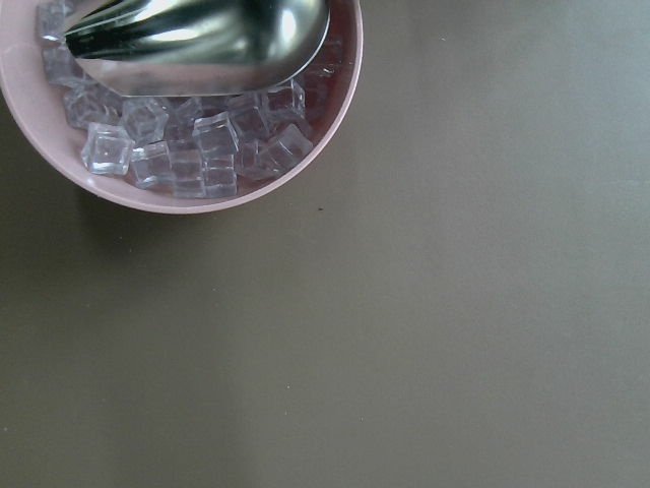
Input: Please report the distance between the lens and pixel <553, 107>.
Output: 37.0 cm
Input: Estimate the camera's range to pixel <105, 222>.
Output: 34.2 cm
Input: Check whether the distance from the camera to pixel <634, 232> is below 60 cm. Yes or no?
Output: Yes
